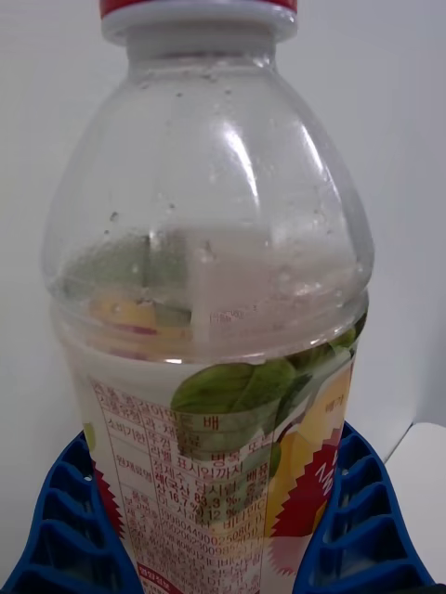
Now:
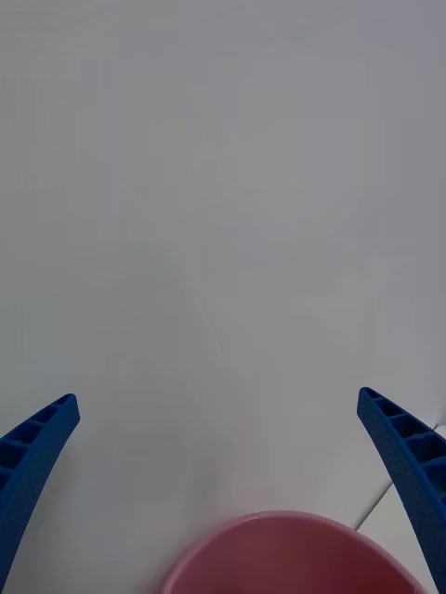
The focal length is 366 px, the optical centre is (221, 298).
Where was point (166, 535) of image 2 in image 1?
out of view
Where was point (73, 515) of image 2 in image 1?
out of view
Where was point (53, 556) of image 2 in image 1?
out of view
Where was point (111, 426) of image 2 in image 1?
out of view
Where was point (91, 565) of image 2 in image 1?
out of view
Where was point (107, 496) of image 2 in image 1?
out of view
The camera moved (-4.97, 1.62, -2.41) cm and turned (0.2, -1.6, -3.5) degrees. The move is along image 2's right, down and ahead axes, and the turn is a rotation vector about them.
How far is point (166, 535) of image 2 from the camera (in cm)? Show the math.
Same point in image 1: out of view, so can't triangulate
Depth by eye ~ 22.0 cm
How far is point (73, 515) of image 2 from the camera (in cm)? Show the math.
Same point in image 1: out of view, so can't triangulate
Depth by eye ~ 17.3 cm
